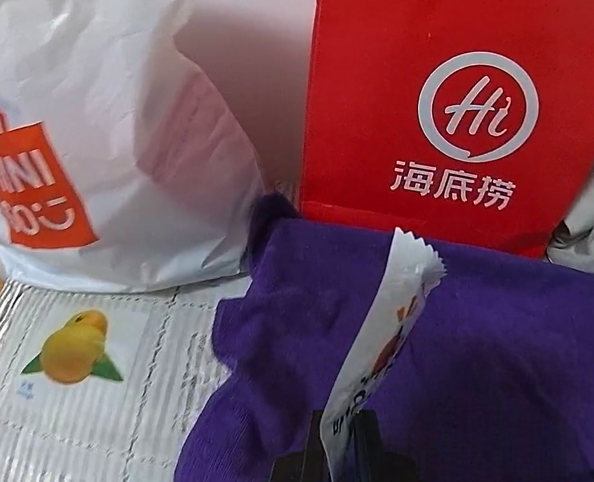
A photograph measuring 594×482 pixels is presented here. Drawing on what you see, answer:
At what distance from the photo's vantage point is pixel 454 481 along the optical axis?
0.647 ft

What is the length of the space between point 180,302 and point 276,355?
0.319 feet

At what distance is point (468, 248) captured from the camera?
0.31m

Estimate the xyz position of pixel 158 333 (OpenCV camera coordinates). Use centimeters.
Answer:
(-10.3, 6.4, 27.6)

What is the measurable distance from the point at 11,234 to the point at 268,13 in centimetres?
26.7

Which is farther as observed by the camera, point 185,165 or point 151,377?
point 151,377

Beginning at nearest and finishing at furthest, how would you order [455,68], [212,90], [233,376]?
[233,376], [455,68], [212,90]

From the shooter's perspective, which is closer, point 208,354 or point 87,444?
point 87,444

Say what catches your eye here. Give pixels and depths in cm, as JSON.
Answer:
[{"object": "red paper bag", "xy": [464, 86], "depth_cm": 23.1}, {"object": "flat snack packet", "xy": [389, 318], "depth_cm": 11.0}]

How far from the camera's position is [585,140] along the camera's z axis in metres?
0.24

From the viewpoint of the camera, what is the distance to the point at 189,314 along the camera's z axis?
0.29m

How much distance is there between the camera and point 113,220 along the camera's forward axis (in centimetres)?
21.9

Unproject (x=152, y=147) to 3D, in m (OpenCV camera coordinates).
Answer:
(-0.076, -0.052, 0.198)

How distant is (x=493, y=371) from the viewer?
10.29 inches

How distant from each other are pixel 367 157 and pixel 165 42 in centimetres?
16.3

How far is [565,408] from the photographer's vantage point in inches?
9.30

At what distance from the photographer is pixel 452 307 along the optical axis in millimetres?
304

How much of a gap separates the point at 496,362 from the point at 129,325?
0.28 meters
